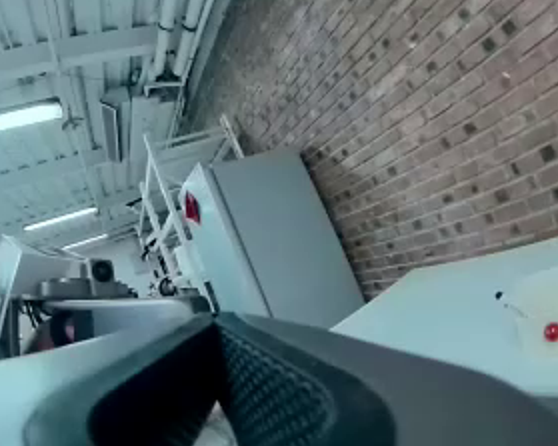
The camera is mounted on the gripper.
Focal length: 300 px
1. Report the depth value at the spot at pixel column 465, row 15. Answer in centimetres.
73.4
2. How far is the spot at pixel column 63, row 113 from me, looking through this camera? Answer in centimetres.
176.4
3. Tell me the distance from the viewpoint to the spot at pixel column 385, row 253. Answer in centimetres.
139.8
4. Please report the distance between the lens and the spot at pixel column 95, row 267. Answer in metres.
0.223
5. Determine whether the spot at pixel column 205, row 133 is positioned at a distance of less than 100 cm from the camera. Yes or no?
No
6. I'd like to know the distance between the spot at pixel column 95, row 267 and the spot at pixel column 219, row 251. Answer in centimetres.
118.6
